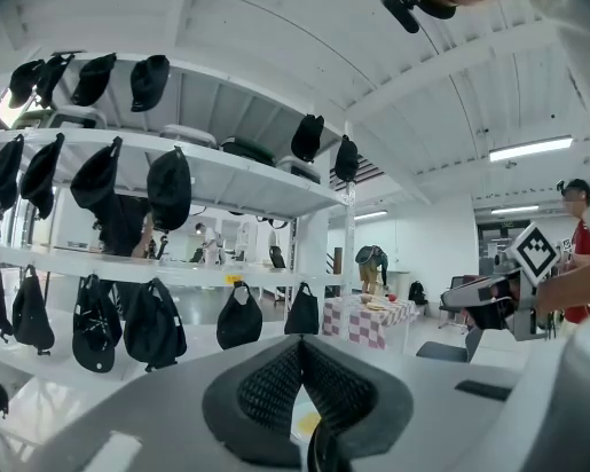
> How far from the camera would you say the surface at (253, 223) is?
16.0 ft
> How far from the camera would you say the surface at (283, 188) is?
2.6 ft
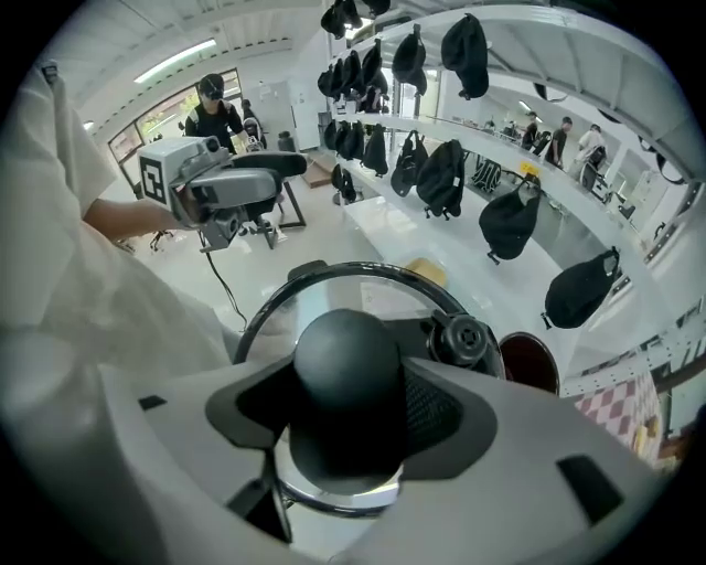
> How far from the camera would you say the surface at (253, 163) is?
0.5 ft
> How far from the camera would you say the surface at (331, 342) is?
0.3 ft
